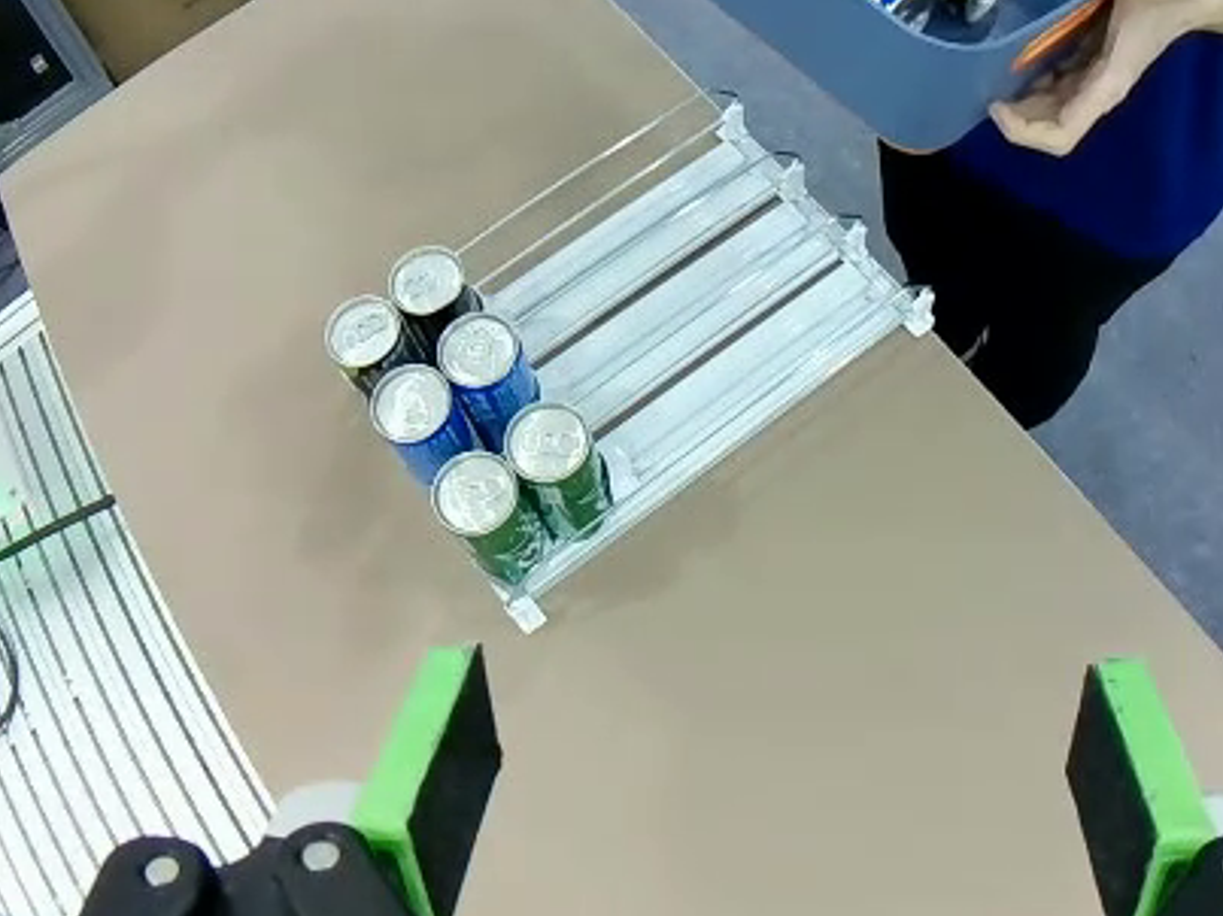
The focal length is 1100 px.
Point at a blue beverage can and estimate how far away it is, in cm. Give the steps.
Pixel: (414, 407)
Edges: (390, 442), (453, 394)
Apparent span = √((453 - 390)² + (442 - 394)²) = 79 px
Real span ≈ 4.9 cm
Distance = focal length · real span / apparent span = 1100 · 4.9 / 79 = 68.2 cm
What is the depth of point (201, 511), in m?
0.759
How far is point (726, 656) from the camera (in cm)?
72.6
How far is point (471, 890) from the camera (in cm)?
65.6
